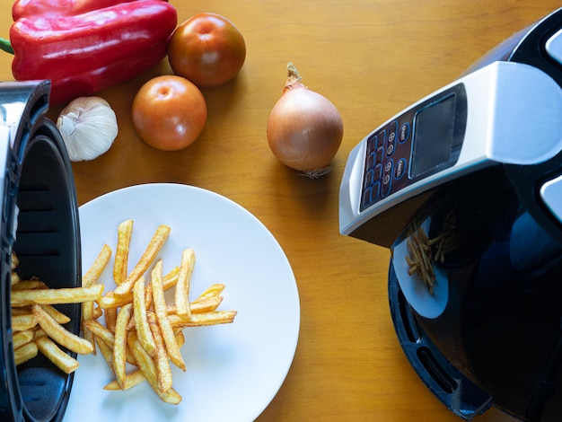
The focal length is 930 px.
(1) What's the depth to the red tomato seen at column 206, row 50?
Solution: about 33.9 inches
(2) What's the depth to the french fry seen at column 164, row 317?
Solution: about 29.7 inches
(3) What's the depth to the digital display screen seen at column 433, row 136?
Solution: about 24.5 inches
(4) What's the depth to the spot at column 339, row 64?
Solution: about 35.6 inches
(5) What's the depth to the spot at column 171, row 29?
Solution: about 34.7 inches
(6) What's the depth to the air fryer control panel seen at column 414, row 145?
Solution: about 25.0 inches
